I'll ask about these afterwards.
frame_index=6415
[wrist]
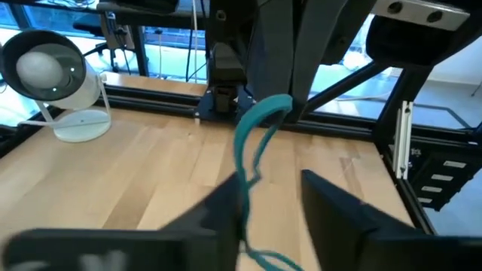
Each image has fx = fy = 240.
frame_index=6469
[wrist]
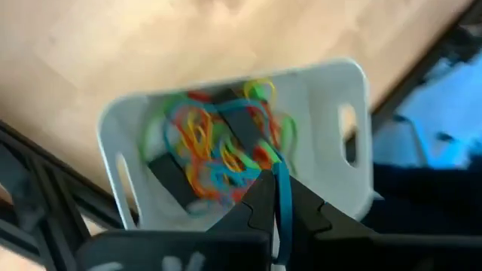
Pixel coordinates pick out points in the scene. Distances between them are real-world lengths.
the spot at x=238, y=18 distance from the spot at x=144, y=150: 6 inches.
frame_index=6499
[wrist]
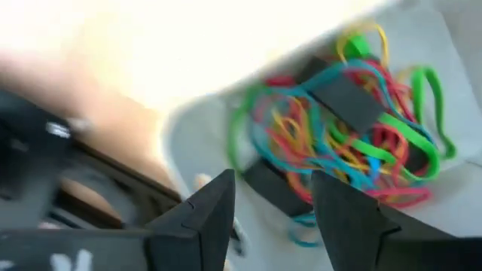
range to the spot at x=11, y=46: 8 inches.
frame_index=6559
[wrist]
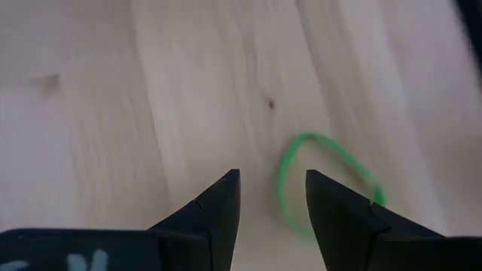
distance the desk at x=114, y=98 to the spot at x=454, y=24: 8 inches.
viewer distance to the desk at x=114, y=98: 5 inches.
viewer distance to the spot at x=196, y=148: 5 inches.
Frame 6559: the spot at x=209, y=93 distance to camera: 5 inches.
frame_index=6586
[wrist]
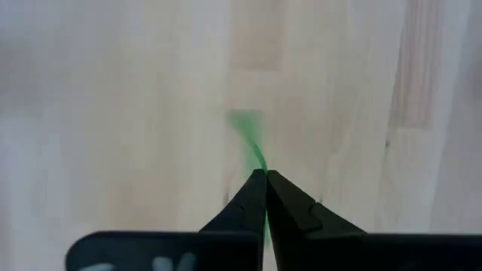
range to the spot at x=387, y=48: 7 inches.
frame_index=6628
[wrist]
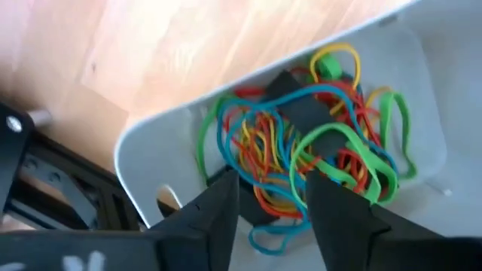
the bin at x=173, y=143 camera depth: 7 inches.
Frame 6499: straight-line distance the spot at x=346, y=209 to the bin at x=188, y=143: 4 inches.
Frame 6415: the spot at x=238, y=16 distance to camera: 5 inches.
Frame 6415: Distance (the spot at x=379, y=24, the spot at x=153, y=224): 14 inches.
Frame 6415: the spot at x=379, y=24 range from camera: 5 inches.
